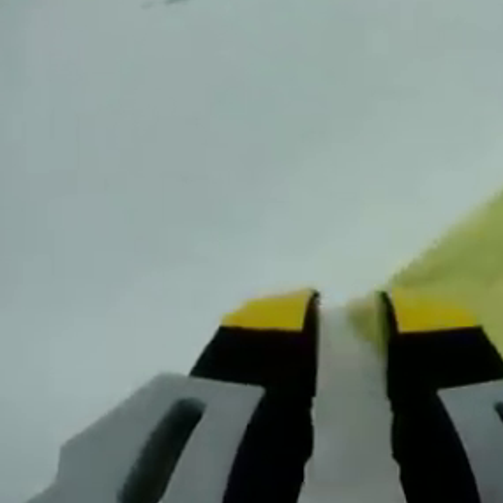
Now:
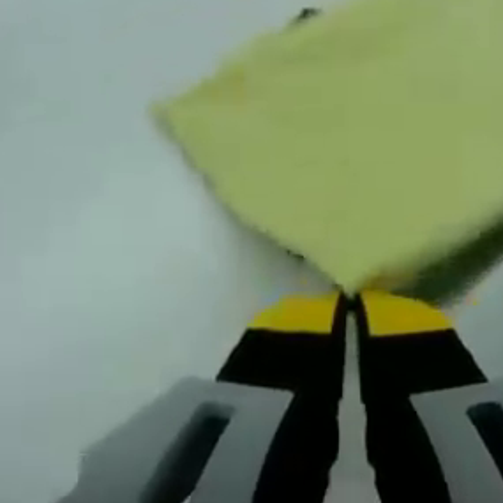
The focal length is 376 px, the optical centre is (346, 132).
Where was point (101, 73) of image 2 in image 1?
[236, 215]
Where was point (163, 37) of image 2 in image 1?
[342, 158]
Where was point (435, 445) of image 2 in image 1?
on the gripper
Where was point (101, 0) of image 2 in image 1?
[229, 83]
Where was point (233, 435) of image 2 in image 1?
on the gripper
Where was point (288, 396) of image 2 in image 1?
on the gripper
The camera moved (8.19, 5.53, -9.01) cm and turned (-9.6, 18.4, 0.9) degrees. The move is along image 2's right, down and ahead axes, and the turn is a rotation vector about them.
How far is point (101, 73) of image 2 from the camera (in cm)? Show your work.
Same point in image 1: (236, 215)
Lens distortion: too large to triangulate
Depth ~ 22.7 cm
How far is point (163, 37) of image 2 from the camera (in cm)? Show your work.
Same point in image 1: (342, 158)
Lens distortion: too large to triangulate
Depth ~ 25.3 cm
